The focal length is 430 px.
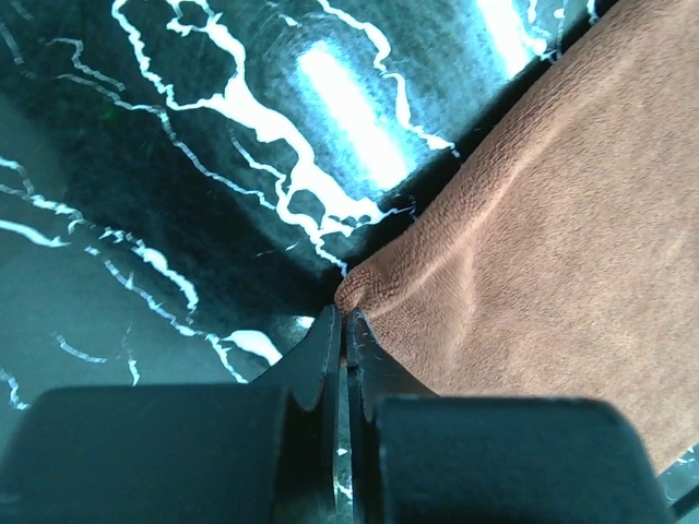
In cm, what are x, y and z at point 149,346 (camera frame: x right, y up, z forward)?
(-6.6, -2.6, 13.8)

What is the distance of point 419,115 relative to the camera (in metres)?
0.132

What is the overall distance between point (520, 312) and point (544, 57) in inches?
3.78

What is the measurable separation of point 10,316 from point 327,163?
10.2 cm

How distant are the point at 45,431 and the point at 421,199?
128 mm

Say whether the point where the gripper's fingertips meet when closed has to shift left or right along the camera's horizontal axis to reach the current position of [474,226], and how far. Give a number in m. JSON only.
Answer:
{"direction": "right", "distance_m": 0.043}

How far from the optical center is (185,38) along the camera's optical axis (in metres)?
0.104

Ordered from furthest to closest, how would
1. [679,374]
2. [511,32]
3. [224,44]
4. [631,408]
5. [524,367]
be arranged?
[679,374] → [524,367] → [511,32] → [224,44] → [631,408]

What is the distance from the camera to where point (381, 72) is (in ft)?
0.402

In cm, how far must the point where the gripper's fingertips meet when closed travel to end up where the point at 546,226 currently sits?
8.3

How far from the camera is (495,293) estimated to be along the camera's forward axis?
0.545 feet

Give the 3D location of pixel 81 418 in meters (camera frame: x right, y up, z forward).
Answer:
(-0.021, -0.012, 0.033)

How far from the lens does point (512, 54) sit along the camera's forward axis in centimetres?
13.2

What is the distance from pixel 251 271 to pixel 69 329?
5.7 centimetres

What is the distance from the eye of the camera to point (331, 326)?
0.400 ft

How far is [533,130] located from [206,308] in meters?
0.119

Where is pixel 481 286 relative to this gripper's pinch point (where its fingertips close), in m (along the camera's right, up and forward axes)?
(0.051, 0.011, 0.013)

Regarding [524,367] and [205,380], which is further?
[524,367]

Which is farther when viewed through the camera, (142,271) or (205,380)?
(205,380)

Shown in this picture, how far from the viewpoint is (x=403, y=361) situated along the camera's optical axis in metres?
0.095

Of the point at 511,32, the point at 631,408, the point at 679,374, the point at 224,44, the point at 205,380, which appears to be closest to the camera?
the point at 631,408

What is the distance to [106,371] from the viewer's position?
138 mm

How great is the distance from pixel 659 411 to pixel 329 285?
12.0cm

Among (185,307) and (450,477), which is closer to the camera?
(450,477)

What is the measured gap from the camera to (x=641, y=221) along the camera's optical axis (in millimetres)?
173

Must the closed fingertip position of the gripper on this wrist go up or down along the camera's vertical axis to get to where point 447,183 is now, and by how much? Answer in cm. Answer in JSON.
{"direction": "up", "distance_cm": 4.7}

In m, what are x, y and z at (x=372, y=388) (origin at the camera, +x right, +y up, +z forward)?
(0.004, -0.022, 0.076)
